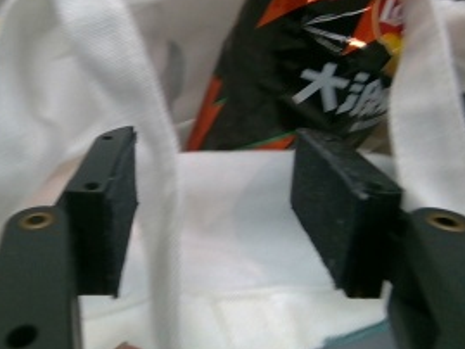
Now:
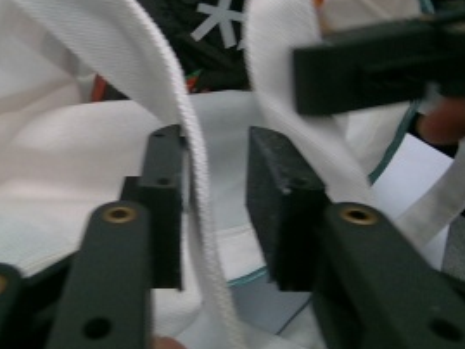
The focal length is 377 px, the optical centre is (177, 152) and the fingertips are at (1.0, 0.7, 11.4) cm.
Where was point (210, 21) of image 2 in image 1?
[312, 86]
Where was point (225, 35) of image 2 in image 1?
[325, 99]
